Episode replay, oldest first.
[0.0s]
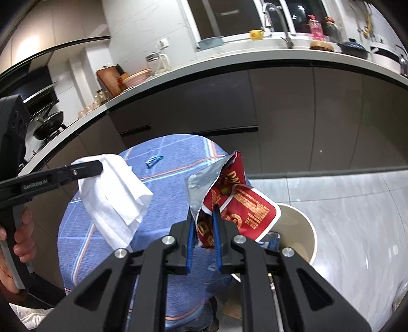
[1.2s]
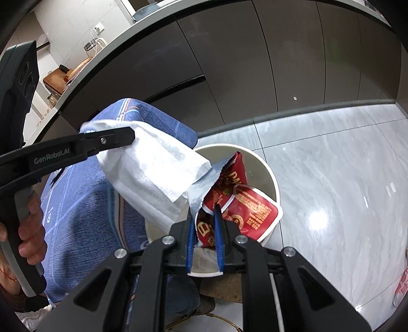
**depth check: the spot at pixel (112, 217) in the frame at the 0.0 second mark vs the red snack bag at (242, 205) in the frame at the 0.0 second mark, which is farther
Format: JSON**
{"answer": "spot at pixel (112, 217) in the frame at the 0.0 second mark"}

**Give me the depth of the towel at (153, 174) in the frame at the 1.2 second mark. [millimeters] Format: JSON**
{"answer_mm": 130}

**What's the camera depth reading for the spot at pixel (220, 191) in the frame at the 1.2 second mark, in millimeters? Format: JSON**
{"answer_mm": 134}

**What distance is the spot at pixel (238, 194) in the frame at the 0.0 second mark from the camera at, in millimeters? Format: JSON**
{"answer_mm": 131}

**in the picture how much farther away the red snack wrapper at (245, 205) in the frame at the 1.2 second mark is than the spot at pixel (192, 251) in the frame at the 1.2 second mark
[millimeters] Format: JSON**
{"answer_mm": 50}

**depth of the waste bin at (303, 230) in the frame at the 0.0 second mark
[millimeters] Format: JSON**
{"answer_mm": 281}

